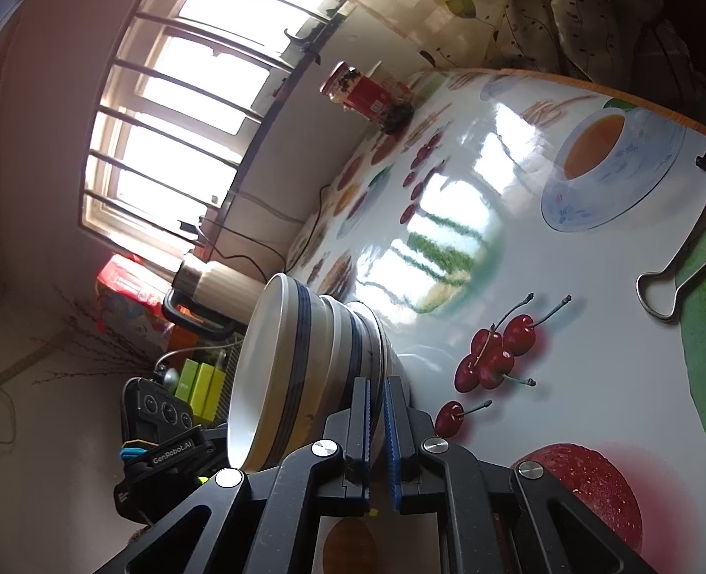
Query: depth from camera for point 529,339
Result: Point 529,339 sits about 112mm away.
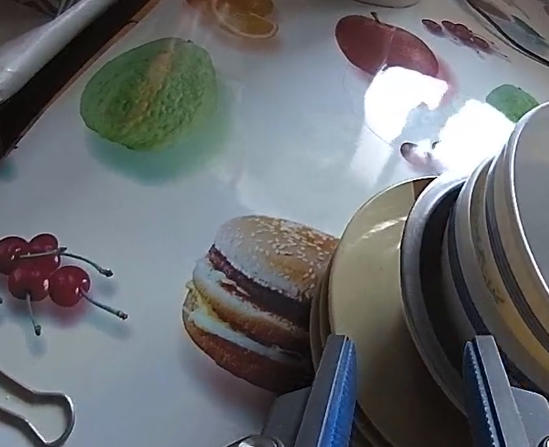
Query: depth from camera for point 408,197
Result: Point 408,197 sits about 222mm away.
